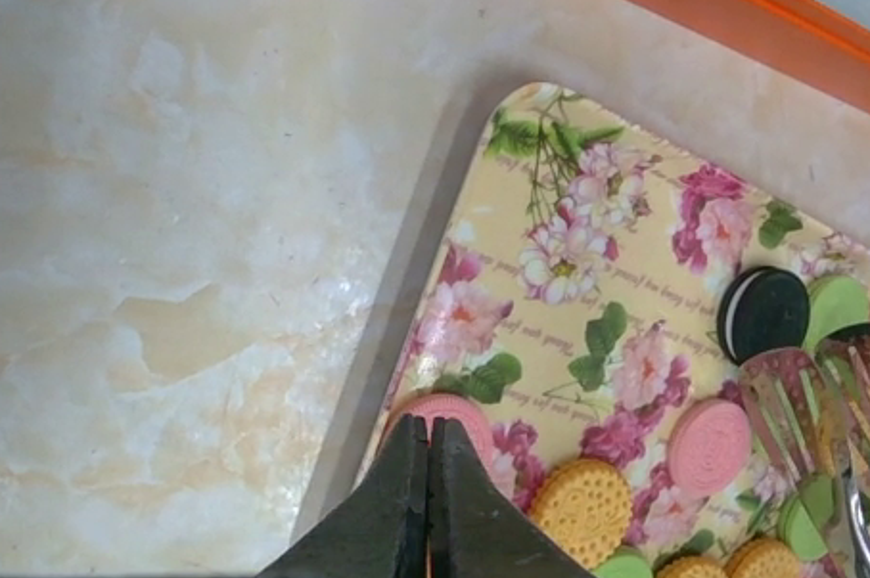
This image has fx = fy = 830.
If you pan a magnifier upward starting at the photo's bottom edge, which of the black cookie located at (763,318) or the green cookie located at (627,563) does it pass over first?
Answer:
the green cookie
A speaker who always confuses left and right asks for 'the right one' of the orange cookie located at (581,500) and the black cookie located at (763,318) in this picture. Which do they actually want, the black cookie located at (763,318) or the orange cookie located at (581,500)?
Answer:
the orange cookie
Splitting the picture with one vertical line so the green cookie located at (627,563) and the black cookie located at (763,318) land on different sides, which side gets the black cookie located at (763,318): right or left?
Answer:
right
